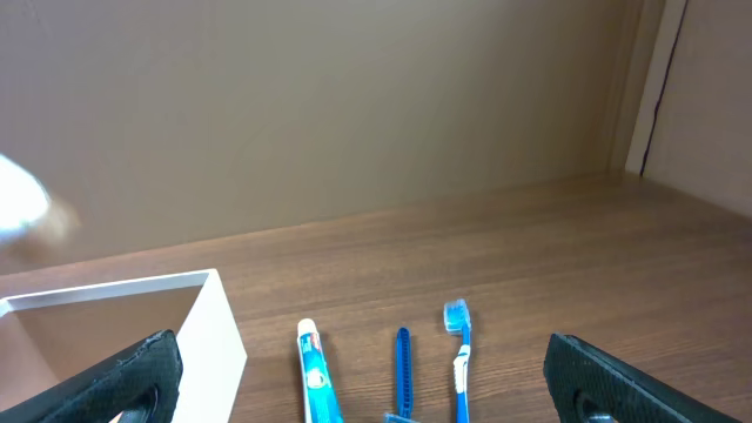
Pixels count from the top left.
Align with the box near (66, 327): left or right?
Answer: From what I can see, left.
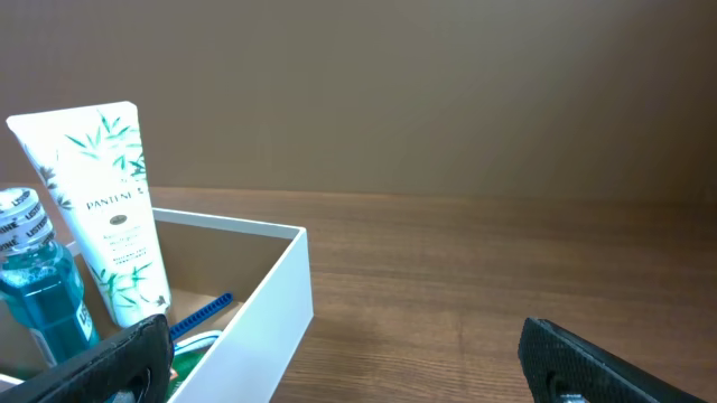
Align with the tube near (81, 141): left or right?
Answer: From what I can see, left.
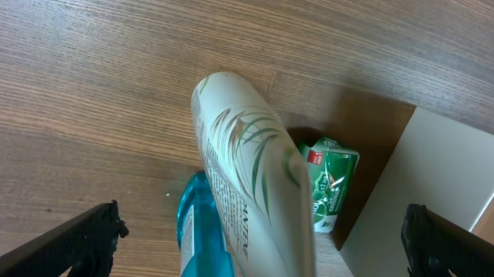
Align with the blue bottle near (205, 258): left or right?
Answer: From what I can see, left.
